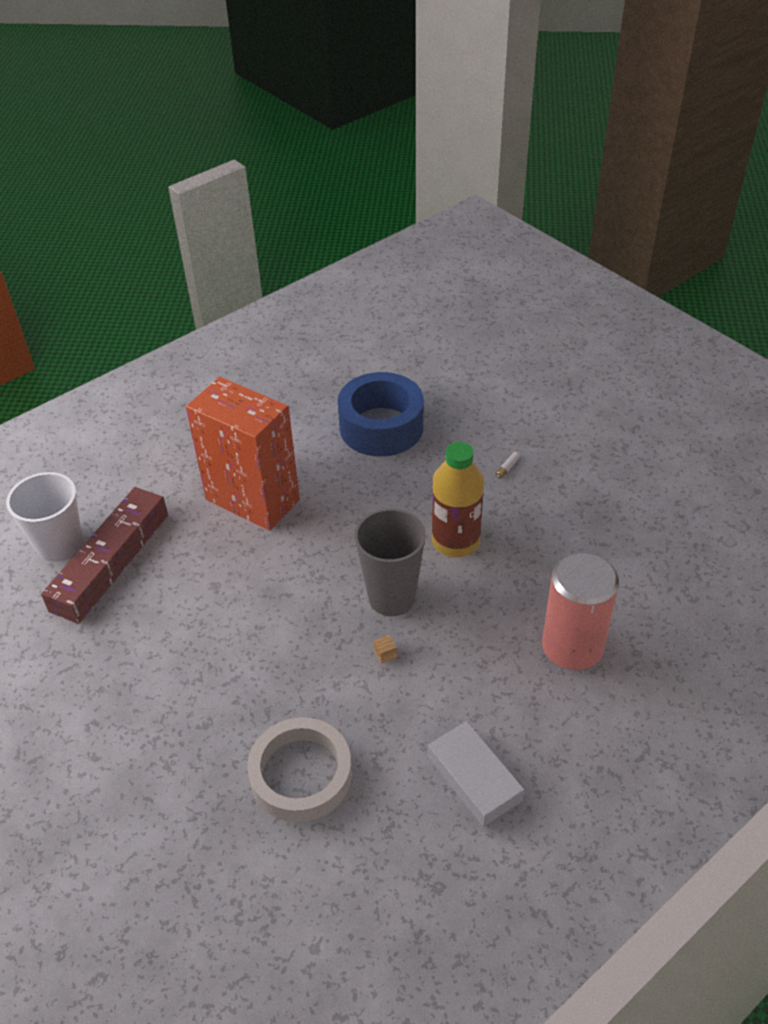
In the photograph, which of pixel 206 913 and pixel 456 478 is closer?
pixel 206 913

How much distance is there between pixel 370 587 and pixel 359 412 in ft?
1.093

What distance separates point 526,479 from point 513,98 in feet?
3.688

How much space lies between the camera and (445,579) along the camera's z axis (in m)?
1.188

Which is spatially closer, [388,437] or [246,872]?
[246,872]

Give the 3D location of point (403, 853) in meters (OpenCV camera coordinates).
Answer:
(0.018, 0.319, 0.967)

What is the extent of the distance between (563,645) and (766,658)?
0.741 feet

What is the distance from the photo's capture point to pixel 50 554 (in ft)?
3.959

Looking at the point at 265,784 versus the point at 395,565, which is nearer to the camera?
the point at 265,784

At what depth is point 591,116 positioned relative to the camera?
363.6 centimetres

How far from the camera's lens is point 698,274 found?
297.8cm

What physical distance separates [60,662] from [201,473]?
0.276 meters

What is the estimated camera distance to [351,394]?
4.389 feet

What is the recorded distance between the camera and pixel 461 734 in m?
1.024

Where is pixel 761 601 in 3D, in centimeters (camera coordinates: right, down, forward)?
(42.1, 10.0, 115.6)

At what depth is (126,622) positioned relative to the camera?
1.157m

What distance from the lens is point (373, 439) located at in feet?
4.285

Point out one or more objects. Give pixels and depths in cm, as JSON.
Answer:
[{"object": "cup", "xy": [390, 542], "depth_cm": 114.6}, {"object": "box", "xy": [475, 773], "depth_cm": 99.5}]
